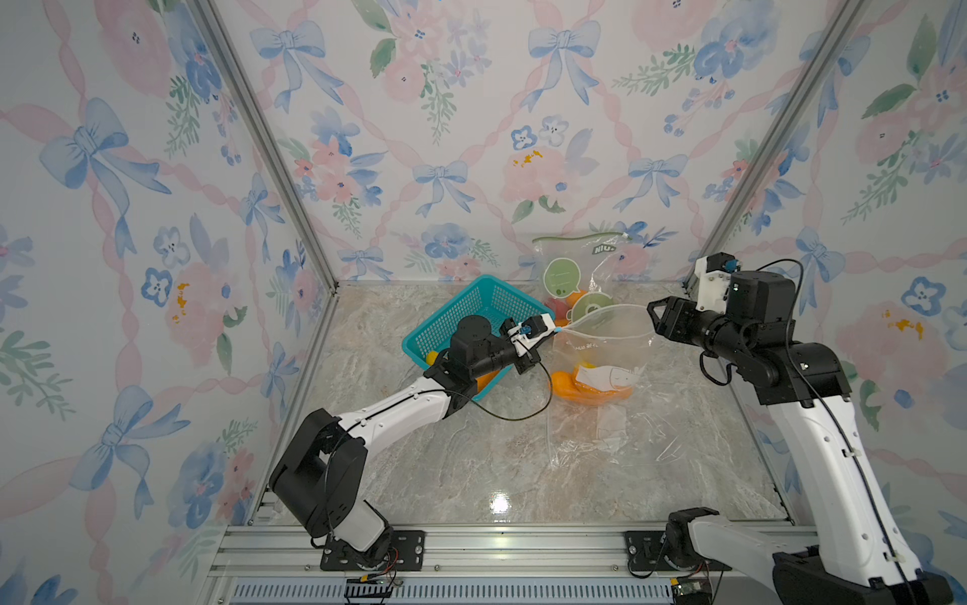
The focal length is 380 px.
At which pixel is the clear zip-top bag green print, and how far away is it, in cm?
(568, 265), 97.5 cm
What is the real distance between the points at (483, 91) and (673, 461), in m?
0.946
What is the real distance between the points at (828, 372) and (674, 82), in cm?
70.0
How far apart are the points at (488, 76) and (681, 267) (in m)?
0.832
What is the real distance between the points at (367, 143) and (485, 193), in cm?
31.9
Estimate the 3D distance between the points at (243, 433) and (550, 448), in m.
0.692
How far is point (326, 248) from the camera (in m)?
1.161
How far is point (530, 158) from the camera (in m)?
0.952
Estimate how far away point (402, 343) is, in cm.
95.3
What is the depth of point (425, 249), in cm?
116.8
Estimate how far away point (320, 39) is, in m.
0.756
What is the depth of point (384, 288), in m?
1.221
